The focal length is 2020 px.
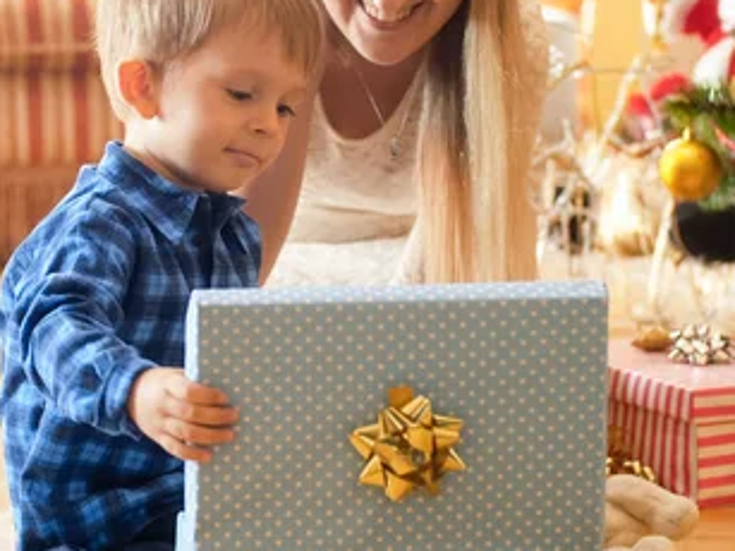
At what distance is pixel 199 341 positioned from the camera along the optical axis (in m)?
1.35

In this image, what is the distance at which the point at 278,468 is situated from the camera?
1.39 metres

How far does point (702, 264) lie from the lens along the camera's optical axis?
2908mm

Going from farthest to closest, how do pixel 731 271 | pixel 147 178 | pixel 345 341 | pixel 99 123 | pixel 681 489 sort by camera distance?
pixel 99 123 → pixel 731 271 → pixel 681 489 → pixel 147 178 → pixel 345 341

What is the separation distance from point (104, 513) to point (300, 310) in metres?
0.38

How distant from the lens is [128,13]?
1.66 metres

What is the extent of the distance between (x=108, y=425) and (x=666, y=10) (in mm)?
1800

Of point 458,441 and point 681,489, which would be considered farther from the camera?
point 681,489

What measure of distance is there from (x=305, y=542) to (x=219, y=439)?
10 centimetres

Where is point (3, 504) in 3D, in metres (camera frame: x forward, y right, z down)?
(2.04, -0.37, 0.23)

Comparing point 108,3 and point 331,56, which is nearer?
point 108,3

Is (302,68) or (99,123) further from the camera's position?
(99,123)

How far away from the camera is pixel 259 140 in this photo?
1.66 meters

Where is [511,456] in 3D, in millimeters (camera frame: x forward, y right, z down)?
(1410, 100, 125)

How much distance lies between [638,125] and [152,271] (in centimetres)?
234

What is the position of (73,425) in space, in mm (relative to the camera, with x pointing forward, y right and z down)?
(1625, -237, 120)

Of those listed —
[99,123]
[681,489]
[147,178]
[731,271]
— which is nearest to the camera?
[147,178]

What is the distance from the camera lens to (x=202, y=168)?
166cm

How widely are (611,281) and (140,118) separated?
1.67 metres

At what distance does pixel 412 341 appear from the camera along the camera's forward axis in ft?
4.53

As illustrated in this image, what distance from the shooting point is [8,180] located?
363 cm

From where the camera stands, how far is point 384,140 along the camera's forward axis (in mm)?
2375

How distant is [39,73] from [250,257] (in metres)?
1.98
